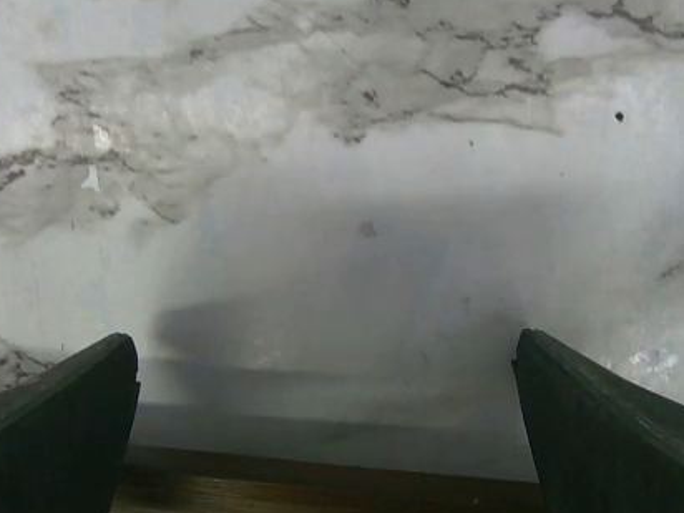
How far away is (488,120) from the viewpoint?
0.461 feet

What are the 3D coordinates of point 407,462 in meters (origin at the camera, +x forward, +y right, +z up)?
(0.162, 0.016, -0.051)

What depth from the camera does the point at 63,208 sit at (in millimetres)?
156

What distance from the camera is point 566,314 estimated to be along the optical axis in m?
0.149

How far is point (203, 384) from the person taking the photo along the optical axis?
0.163m

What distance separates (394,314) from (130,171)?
0.070 meters

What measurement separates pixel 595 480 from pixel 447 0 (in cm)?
9.7

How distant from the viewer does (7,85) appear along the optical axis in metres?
0.151

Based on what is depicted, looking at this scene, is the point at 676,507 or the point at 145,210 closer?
the point at 676,507

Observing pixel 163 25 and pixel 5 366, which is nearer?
pixel 163 25

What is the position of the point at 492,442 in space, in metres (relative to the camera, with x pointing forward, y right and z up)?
(0.158, 0.037, -0.045)

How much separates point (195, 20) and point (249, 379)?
8.5 cm

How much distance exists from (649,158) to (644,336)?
0.133 feet

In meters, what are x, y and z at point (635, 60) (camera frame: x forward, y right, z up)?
(0.135, 0.061, 0.041)

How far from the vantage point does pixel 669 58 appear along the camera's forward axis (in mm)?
134

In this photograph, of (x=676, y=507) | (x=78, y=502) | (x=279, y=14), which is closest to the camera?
(x=676, y=507)

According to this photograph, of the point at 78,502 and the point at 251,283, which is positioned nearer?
the point at 78,502

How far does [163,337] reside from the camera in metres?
0.161

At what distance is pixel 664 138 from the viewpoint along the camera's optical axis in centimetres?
13.7

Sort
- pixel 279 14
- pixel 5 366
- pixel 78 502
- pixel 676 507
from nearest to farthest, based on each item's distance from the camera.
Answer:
pixel 676 507
pixel 78 502
pixel 279 14
pixel 5 366

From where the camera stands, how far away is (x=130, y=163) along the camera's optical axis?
0.152m

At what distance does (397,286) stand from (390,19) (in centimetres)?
5.9

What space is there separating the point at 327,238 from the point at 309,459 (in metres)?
0.057
